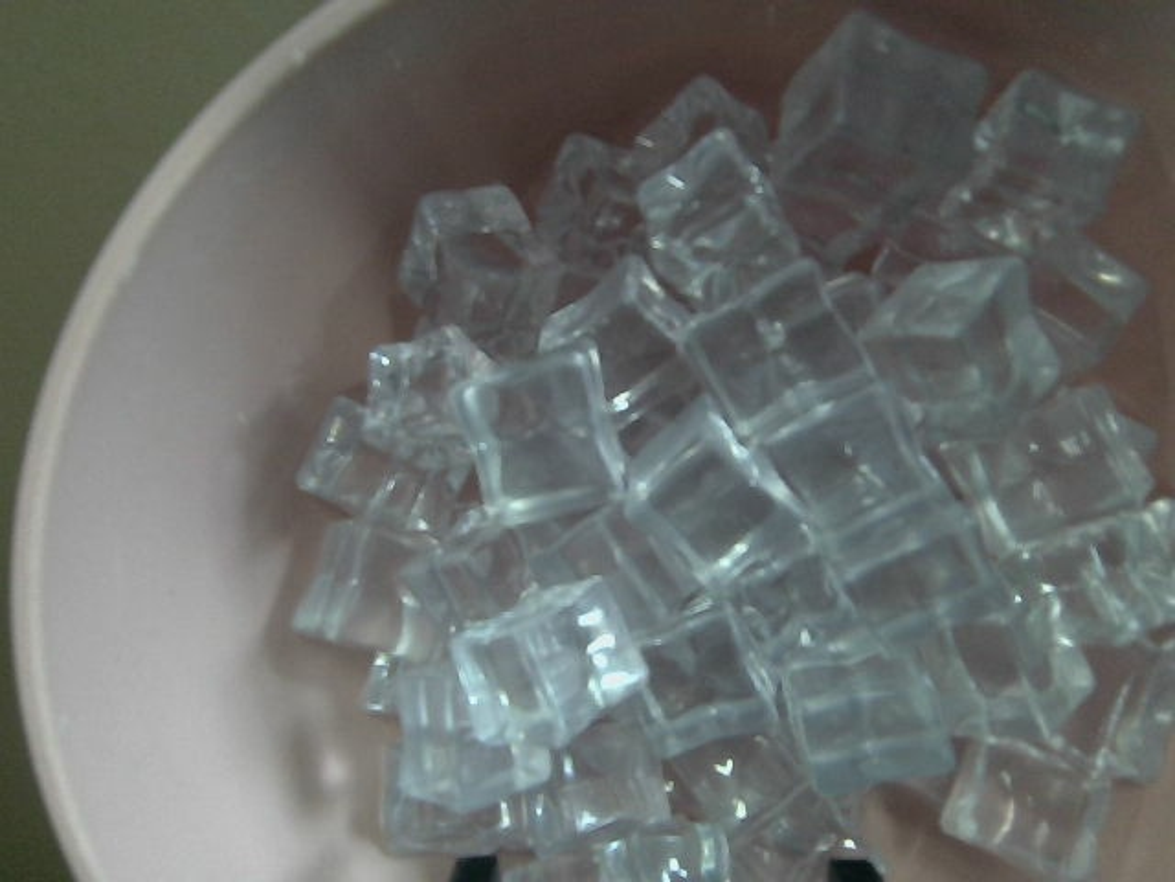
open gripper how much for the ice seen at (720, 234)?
~2.2cm
